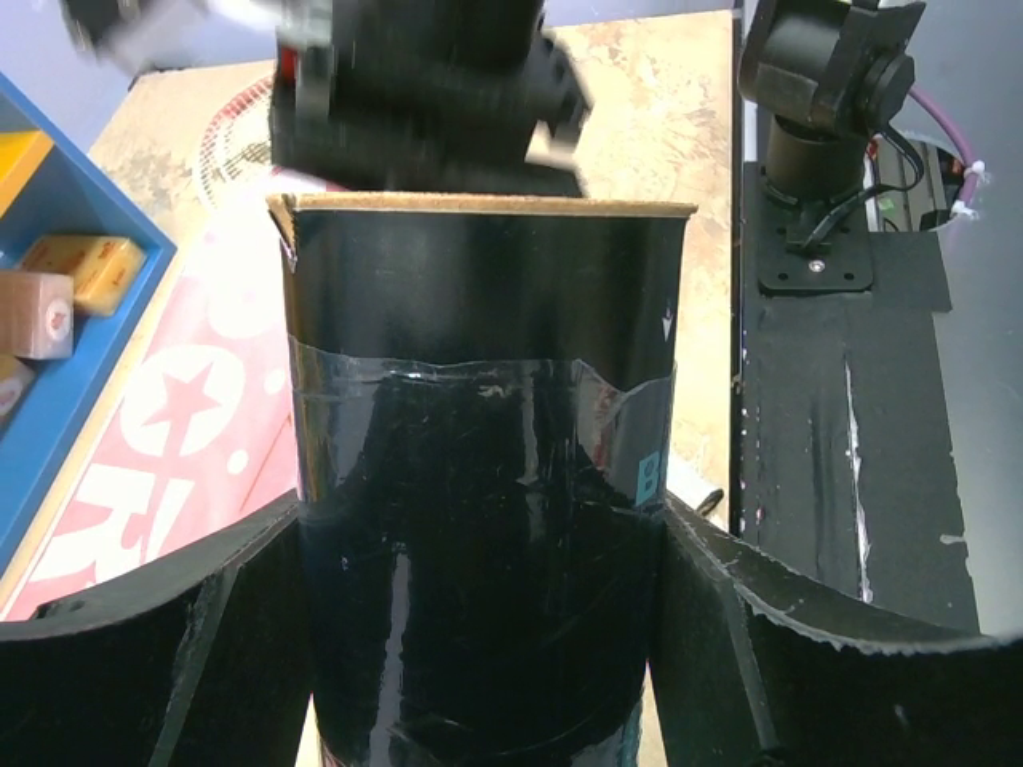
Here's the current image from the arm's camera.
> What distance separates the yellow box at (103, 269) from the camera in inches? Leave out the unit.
20.8
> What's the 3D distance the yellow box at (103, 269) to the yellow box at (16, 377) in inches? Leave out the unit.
4.4
